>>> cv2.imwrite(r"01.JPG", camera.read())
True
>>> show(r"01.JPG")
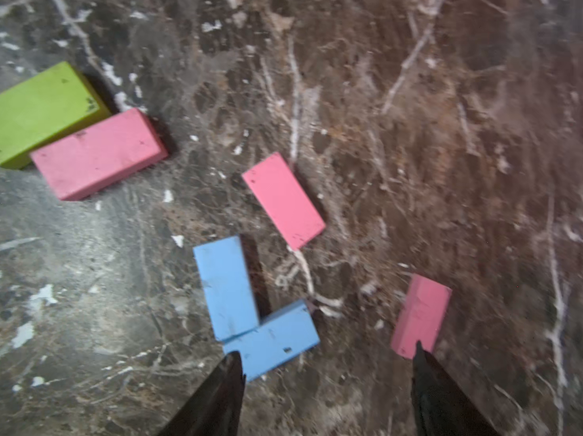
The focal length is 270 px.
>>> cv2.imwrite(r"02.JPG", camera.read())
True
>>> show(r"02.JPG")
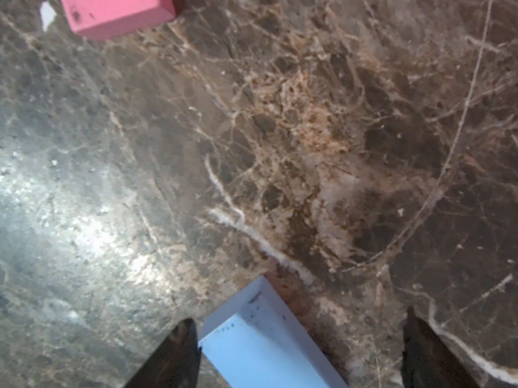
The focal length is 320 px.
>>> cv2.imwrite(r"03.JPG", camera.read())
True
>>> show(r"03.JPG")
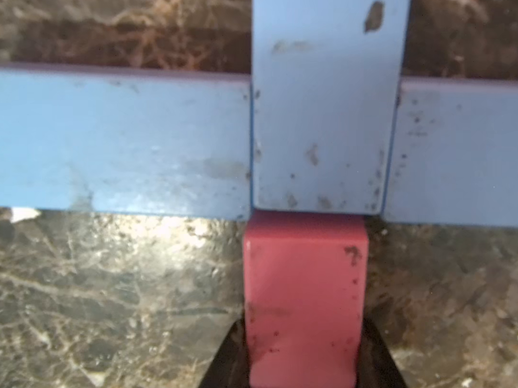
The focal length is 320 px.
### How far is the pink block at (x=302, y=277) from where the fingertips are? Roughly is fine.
3 cm

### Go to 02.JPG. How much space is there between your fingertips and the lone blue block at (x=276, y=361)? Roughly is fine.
3 cm

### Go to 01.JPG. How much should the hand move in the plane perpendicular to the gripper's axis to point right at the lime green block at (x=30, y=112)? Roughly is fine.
left by 16 cm; up by 7 cm

